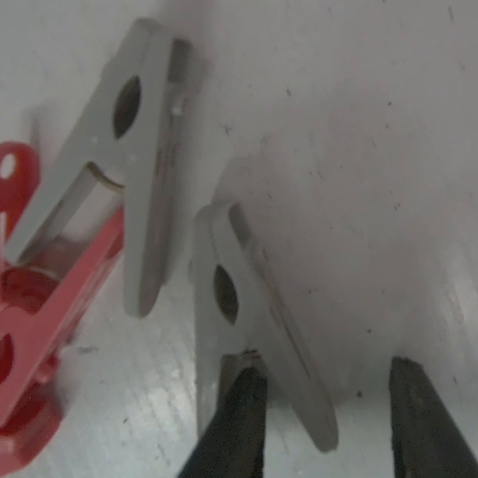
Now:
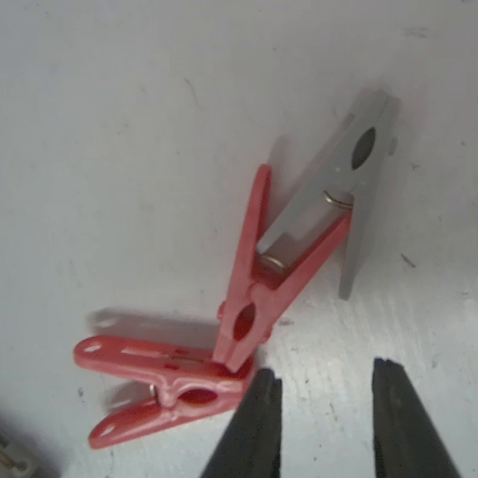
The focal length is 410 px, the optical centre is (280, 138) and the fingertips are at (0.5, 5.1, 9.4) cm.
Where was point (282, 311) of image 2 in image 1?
[51, 338]
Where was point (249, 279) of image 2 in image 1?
[0, 302]
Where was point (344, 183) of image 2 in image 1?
[108, 159]
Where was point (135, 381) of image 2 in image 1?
out of view
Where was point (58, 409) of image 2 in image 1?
out of view
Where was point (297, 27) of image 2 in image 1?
out of view
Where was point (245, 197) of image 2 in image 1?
out of view
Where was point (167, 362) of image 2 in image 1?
out of view
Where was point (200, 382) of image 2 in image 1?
out of view
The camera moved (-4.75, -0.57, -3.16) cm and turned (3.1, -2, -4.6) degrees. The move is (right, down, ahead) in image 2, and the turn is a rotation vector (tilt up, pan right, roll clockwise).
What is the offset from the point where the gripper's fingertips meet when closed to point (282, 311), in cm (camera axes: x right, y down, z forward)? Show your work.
Match in image 1: (51, 338)
Lens distortion: small
Without the rotation = (51, 338) rotated by (-3.1, 2, 4.6) degrees = (47, 343)
Parallax in x = 47 − 282 = -235 px
Pixels from centre = 47 − 280 = -233 px
Depth = (focal length × move right − pixels from centre × move ahead) / parallax = (410 × (-4.75) − (-233) × (-3.16)) / (-235) = (-1947.5 − 736.28) / (-235) = -2683.78 / (-235) = 11.4 cm
Right of the camera ≈ 0.0 cm
Down from the camera ≈ 4.5 cm
Offset = (right, down, depth) − fingertips = (0.0, 4.5, 11.4) − (0.5, 5.1, 9.4) = (-0.5, -0.6, 2.0) cm
Is that point where the fingertips would close? no
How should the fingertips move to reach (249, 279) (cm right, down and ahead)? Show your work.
Match in image 1: (0, 302)
Lens distortion: small
Without the rotation = (0, 302) rotated by (-3.1, 2, 4.6) degrees = (2, 301)
Parallax in x = 2 − 249 = -247 px
Pixels from centre = 2 − 280 = -278 px
Depth = (focal length × move right − pixels from centre × move ahead) / parallax = (410 × (-4.75) − (-278) × (-3.16)) / (-247) = (-1947.5 − 878.48) / (-247) = -2825.98 / (-247) = 11.4 cm
Right of the camera ≈ -0.9 cm
Down from the camera ≈ 3.7 cm
Offset = (right, down, depth) − fingertips = (-0.9, 3.7, 11.4) − (0.5, 5.1, 9.4) = (-1.4, -1.4, 2.0) cm
Is that point where the fingertips would close? no
